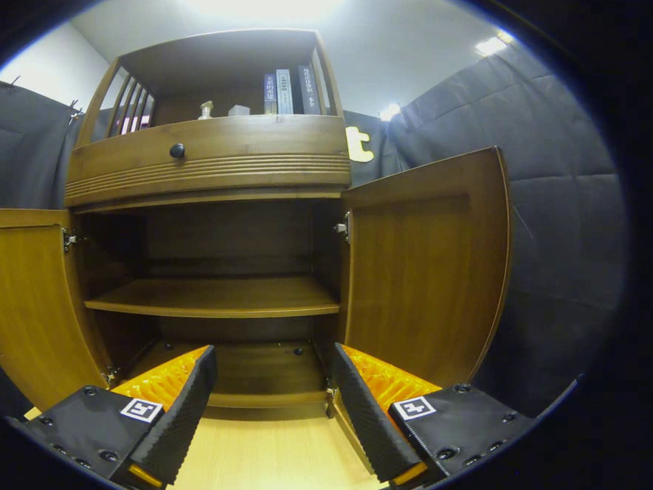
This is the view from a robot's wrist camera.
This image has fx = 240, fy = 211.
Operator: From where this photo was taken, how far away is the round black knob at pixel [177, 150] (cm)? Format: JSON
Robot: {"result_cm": 29.2}
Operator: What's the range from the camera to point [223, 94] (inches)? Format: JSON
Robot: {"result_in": 22.3}
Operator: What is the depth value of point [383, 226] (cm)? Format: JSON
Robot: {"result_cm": 30.7}
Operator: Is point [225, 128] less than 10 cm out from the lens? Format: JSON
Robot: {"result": false}
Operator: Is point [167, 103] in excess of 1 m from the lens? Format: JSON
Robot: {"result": false}
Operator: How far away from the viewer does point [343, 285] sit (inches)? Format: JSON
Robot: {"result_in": 15.9}
